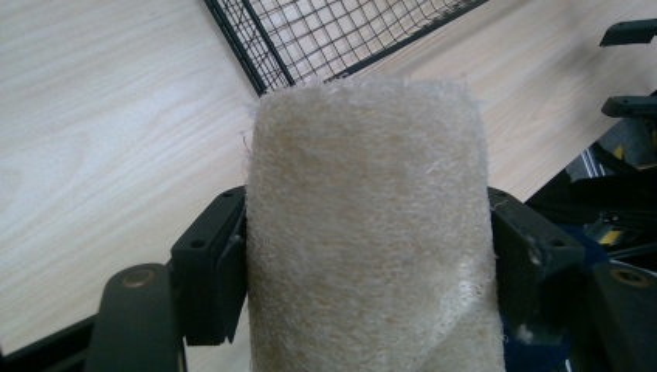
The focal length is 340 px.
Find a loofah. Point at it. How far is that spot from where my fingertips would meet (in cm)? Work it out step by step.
Where the fingertips would meet: at (357, 208), depth ≈ 11.4 cm
Loofah: at (371, 258), depth ≈ 6.9 cm
Forward = object depth − fingertip depth = 6.9 − 11.4 = -4.5 cm
Right of the fingertips ≈ -0.1 cm
Down from the fingertips ≈ 0.7 cm
Total distance = √(forward² + right² + down²) = √((-4.5)² + (-0.1)² + 0.7²) = 4.6 cm
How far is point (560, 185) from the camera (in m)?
0.448
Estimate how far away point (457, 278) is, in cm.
7.2
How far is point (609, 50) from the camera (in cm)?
39.0
